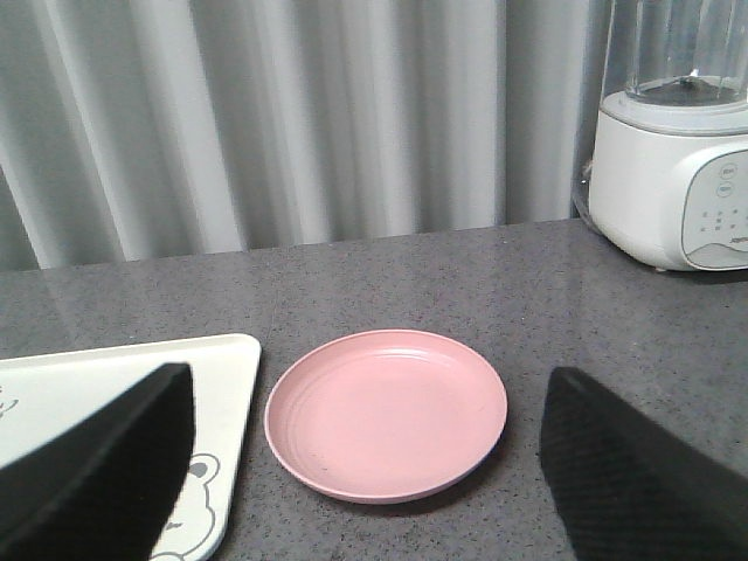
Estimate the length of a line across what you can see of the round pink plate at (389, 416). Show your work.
True size ≈ 19.0 cm
Edges: (264, 416), (505, 416)
Size in pixels = 505 − 264 = 241 px
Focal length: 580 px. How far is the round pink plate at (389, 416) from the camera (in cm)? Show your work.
Distance from the camera = focal length × true size ÷ size in pixels = 580 × 19.0 ÷ 241 = 45.7 cm
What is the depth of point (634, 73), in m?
0.697
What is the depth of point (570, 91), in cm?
76.6
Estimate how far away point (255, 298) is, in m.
0.698
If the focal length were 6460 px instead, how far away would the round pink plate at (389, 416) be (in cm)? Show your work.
Distance from the camera = focal length × true size ÷ size in pixels = 6460 × 19.0 ÷ 241 = 509.3 cm
